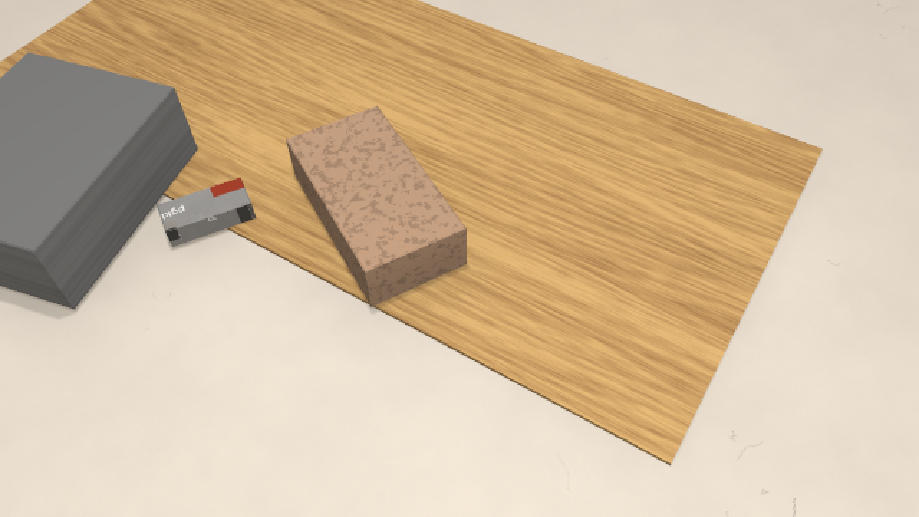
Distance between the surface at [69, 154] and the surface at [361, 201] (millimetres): 163
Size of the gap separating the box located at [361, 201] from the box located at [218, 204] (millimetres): 32
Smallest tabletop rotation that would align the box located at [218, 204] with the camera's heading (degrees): 65
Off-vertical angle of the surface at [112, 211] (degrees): 0
